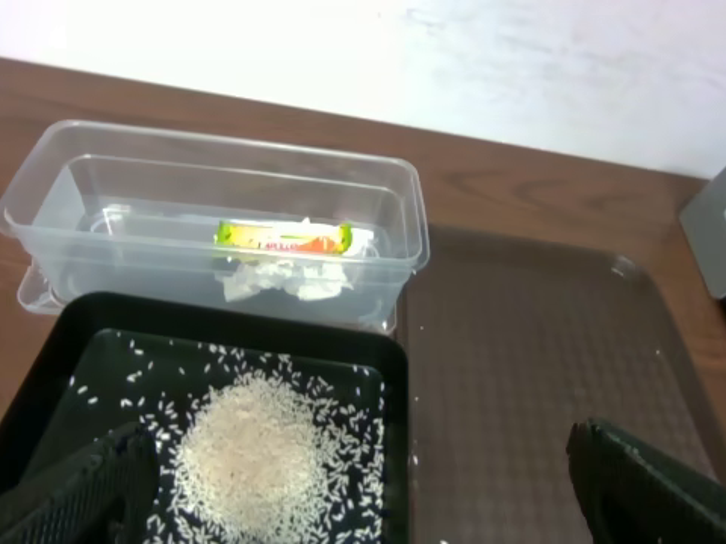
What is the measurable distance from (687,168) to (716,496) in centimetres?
80.8

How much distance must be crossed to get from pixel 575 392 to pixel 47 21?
0.732 metres

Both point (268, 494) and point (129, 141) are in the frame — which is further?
point (129, 141)

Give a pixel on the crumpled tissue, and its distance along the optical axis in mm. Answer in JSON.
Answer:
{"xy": [277, 278], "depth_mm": 394}

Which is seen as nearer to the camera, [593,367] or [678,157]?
[593,367]

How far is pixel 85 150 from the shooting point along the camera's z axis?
0.432m

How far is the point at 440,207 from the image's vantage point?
0.591 meters

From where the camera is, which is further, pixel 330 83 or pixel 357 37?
pixel 330 83

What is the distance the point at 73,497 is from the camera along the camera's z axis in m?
0.069

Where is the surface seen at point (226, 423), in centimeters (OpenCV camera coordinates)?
(-10.5, 11.7, 37.6)

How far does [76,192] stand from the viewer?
0.444 m

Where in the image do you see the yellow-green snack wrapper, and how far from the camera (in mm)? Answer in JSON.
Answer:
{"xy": [285, 236], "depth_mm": 469}

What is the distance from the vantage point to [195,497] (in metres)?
0.341

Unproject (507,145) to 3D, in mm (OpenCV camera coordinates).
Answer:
(205, -180, 701)

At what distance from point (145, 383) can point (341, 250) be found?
0.646 feet

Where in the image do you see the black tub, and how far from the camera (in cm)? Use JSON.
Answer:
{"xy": [24, 408], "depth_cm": 33.0}

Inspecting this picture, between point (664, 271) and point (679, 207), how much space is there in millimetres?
148

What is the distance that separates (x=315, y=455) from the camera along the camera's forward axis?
0.375m

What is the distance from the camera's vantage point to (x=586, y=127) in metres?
0.677

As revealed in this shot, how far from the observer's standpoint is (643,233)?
2.064 ft
